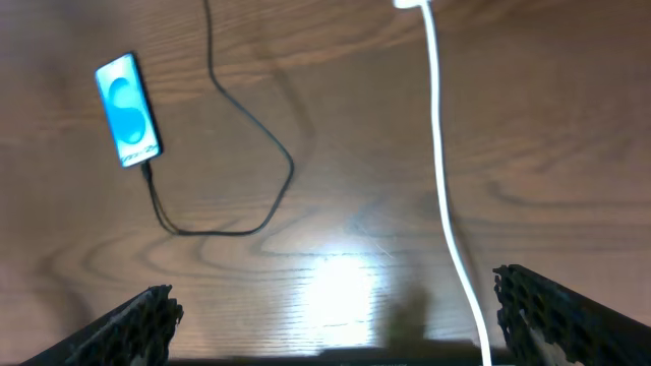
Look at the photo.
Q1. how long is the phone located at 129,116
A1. 15.4 centimeters

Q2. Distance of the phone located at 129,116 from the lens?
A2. 48.3 centimeters

